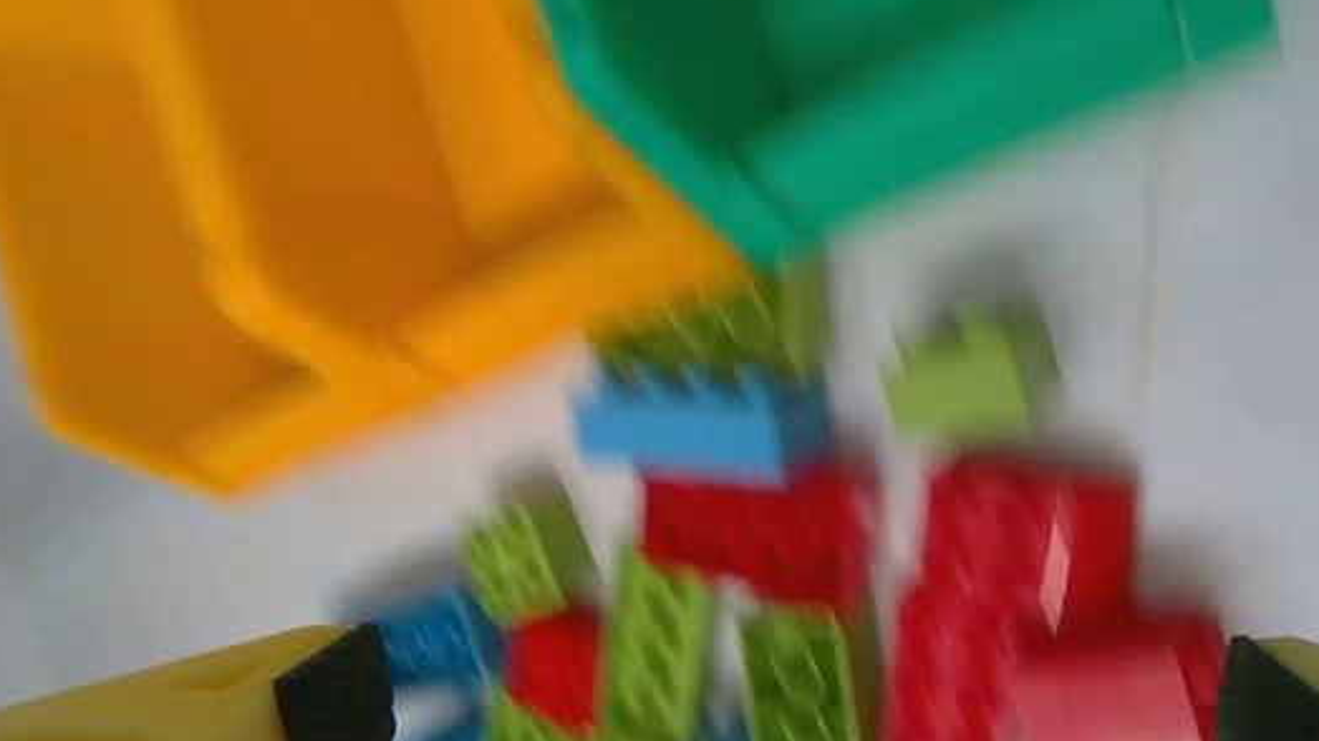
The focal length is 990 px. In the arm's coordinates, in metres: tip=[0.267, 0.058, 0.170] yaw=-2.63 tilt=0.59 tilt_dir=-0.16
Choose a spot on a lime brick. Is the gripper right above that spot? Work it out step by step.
Lime brick: at (808, 729)
Going straight down, the gripper lands at: (1114, 402)
Gap right in the image: about -0.071 m
Gap up in the image: about -0.091 m
Image right, in the arm's axes = (cos(yaw), sin(yaw)) = (cos(-2.63), sin(-2.63)) = (-0.872, -0.490)
Image up, in the arm's axes = (-sin(yaw), cos(yaw)) = (0.490, -0.872)
Move = gap right * image right + gap up * image up = -0.071 * (-0.872, -0.490) + (-0.091) * (0.490, -0.872) = (0.017, 0.114) m
Target = tip + move = (0.267, 0.058) + (0.017, 0.114) = (0.284, 0.172) m
Length of the move = sqrt(0.017^2 + 0.114^2) = 0.115 m
Lined up (within 0.02 m)? 0.115 >= 0.02, so no
